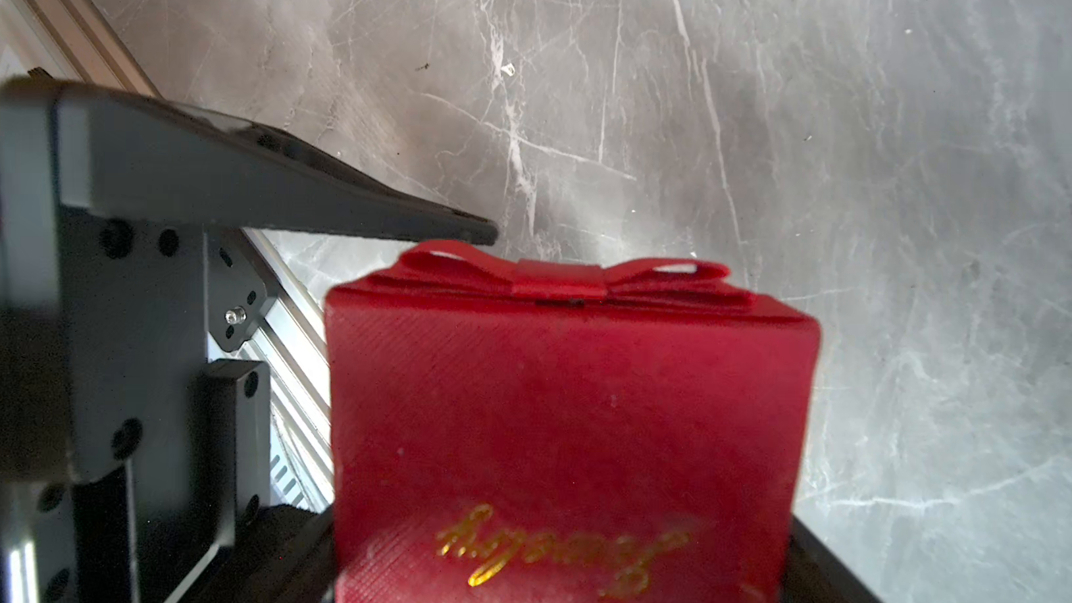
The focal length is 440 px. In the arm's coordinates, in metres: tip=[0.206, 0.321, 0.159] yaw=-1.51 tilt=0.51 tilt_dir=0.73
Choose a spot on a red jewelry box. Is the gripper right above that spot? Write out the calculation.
Red jewelry box: pixel (570, 411)
Going straight down, the gripper lands at: (557, 516)
Gap right in the image ≈ 0.009 m
Gap up in the image ≈ 0.029 m
Image right, in the arm's axes = (cos(yaw), sin(yaw)) = (cos(-1.51), sin(-1.51)) = (0.061, -0.998)
Image up, in the arm's axes = (-sin(yaw), cos(yaw)) = (0.998, 0.061)
Move = gap right × image right + gap up × image up = 0.009 × (0.061, -0.998) + 0.029 × (0.998, 0.061) = (0.029, -0.007) m
Goal = tip + move = (0.206, 0.321) + (0.029, -0.007) = (0.235, 0.314) m
Distance to move = √(0.029² + (-0.007)²) = 0.030 m
Lined up (within 0.02 m)? 0.030 ≥ 0.02, so no
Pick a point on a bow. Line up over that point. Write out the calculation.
Bow: pixel (443, 266)
Going straight down, the gripper lands at: (557, 516)
Gap right in the image ≈ -0.014 m
Gap up in the image ≈ 0.051 m
Image right, in the arm's axes = (cos(yaw), sin(yaw)) = (cos(-1.51), sin(-1.51)) = (0.061, -0.998)
Image up, in the arm's axes = (-sin(yaw), cos(yaw)) = (0.998, 0.061)
Move = gap right × image right + gap up × image up = -0.014 × (0.061, -0.998) + 0.051 × (0.998, 0.061) = (0.050, 0.017) m
Goal = tip + move = (0.206, 0.321) + (0.050, 0.017) = (0.256, 0.338) m
Distance to move = √(0.050² + 0.017²) = 0.053 m
Lined up before the move (within 0.02 m)? 0.053 ≥ 0.02, so no
